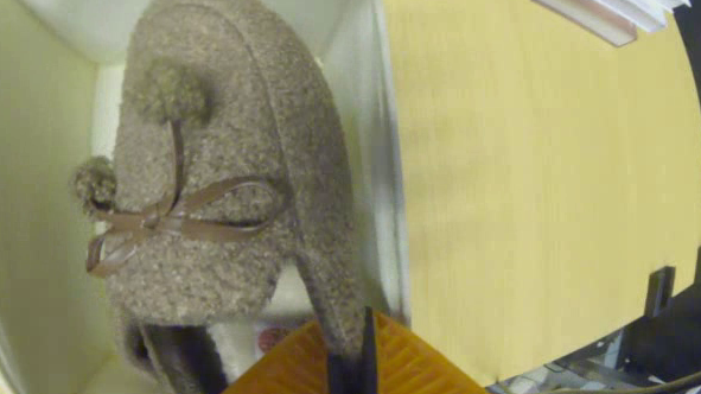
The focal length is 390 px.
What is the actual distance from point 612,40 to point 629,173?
207 mm

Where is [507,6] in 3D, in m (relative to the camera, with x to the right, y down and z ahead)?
(0.175, -0.242, 0.360)

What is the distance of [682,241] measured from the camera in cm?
43.9

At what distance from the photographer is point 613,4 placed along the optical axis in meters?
0.346

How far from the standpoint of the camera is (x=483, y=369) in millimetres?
348

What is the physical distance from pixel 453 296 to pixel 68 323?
314mm

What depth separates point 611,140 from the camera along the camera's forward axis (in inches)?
15.41

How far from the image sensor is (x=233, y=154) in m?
0.103

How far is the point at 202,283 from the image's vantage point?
9.7 centimetres

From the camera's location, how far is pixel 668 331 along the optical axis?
3.836ft

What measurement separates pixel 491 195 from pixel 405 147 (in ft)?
0.327

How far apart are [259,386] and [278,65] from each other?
0.107m

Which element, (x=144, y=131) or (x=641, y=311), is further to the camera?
(x=641, y=311)

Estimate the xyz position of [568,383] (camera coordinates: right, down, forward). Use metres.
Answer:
(0.932, 0.957, 1.311)

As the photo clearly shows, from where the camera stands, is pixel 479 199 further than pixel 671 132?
No

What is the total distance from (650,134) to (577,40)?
18.6 cm

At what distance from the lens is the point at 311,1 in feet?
0.628

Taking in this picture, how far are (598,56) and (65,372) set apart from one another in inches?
25.11

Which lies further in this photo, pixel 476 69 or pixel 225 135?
pixel 476 69

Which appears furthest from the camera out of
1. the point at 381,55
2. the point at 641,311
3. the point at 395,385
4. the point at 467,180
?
the point at 641,311

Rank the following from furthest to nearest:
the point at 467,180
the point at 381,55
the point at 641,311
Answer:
the point at 641,311 > the point at 467,180 > the point at 381,55

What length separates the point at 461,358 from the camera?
342 millimetres

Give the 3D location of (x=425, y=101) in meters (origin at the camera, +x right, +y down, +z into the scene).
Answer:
(0.067, -0.097, 0.333)
